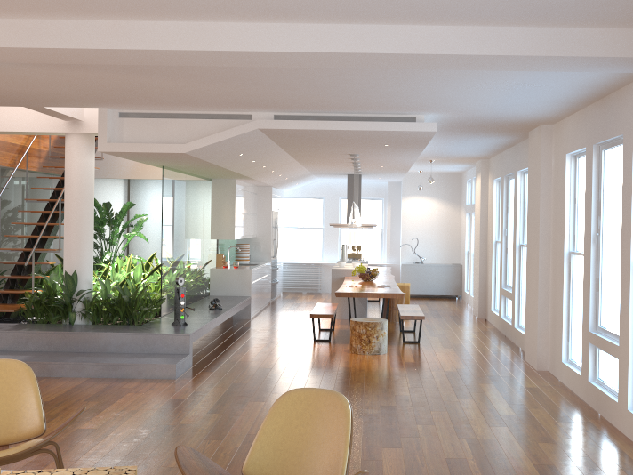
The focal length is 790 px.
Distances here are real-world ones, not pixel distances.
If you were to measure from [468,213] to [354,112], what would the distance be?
856cm

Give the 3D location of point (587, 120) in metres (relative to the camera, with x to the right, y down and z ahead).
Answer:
(2.50, -1.08, 7.13)

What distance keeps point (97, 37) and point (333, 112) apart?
3.45 m

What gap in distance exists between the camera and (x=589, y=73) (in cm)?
559

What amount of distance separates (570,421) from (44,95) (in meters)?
5.44

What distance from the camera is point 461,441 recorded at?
576cm

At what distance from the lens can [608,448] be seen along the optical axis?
18.3 feet

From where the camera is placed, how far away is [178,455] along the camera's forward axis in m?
3.67

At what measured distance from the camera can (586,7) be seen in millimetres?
4235

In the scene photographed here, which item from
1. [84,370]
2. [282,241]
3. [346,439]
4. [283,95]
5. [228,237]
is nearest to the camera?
[346,439]

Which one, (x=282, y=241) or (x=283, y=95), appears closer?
(x=283, y=95)

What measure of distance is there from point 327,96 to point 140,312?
370cm

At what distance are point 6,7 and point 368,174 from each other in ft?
35.9

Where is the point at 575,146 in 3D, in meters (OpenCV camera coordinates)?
(2.52, -0.89, 7.53)

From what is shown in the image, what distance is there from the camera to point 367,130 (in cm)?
790

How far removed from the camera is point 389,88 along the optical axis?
647 centimetres

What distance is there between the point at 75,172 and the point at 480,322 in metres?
6.82

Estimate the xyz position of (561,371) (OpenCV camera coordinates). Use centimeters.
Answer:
(251, 137, 796)

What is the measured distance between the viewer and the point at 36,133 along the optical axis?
9.50 m

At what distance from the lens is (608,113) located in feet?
21.3

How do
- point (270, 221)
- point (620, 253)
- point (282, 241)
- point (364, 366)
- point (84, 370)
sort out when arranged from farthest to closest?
point (282, 241)
point (270, 221)
point (364, 366)
point (84, 370)
point (620, 253)

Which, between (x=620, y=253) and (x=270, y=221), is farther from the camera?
(x=270, y=221)

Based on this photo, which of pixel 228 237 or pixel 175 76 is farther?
pixel 228 237
